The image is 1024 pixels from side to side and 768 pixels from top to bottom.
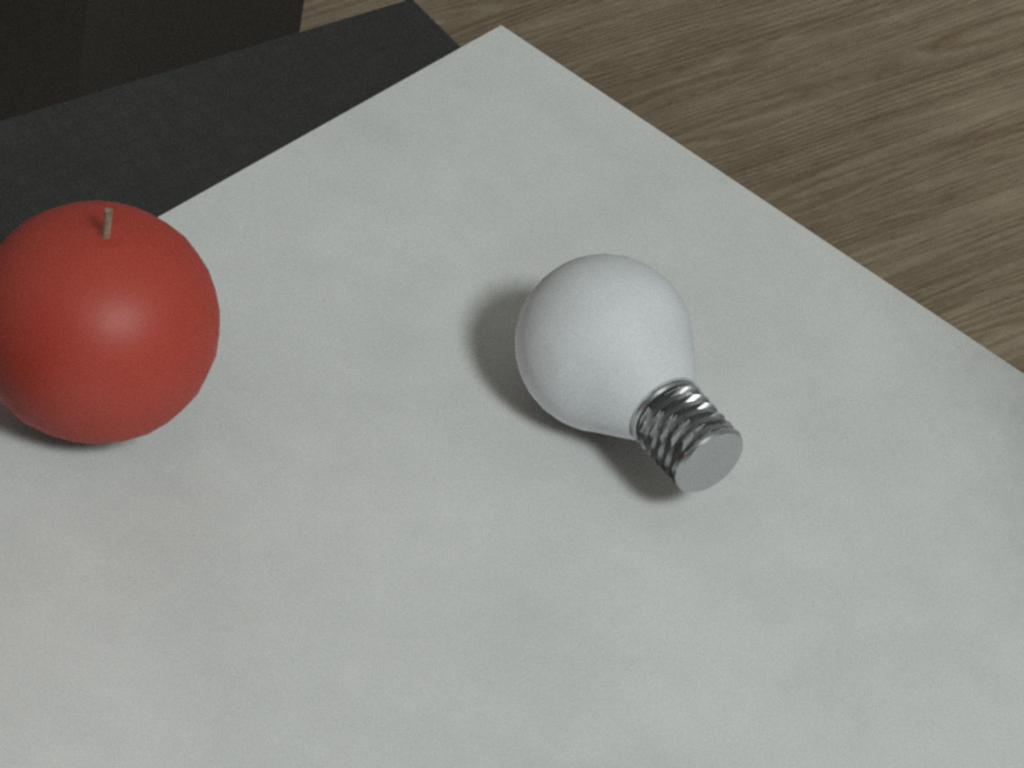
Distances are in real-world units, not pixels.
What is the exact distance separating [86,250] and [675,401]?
18.6 centimetres

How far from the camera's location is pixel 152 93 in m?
1.260

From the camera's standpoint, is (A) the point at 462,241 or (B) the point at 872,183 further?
(B) the point at 872,183

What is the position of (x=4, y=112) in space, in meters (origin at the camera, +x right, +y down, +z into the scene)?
(-0.369, -0.197, 2.659)

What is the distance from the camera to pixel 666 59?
288.2 cm

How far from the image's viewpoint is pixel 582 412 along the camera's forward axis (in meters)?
1.139

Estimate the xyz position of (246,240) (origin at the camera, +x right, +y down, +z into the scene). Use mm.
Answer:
(-88, -47, 1209)

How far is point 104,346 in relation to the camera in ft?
3.543

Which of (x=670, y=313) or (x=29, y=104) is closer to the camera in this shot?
(x=670, y=313)

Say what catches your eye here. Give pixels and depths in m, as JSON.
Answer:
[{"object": "bulb", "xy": [624, 365], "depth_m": 1.127}]

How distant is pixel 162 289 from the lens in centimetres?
108.8

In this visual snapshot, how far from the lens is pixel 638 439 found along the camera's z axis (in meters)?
1.137

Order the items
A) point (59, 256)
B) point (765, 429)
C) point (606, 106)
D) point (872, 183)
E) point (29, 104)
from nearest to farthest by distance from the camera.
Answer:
point (59, 256) → point (765, 429) → point (606, 106) → point (29, 104) → point (872, 183)

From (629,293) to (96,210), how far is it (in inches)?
6.54

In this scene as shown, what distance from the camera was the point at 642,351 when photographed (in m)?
1.128

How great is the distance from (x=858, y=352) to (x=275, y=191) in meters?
0.202

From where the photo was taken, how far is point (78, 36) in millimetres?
2526

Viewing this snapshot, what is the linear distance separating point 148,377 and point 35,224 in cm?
5.9
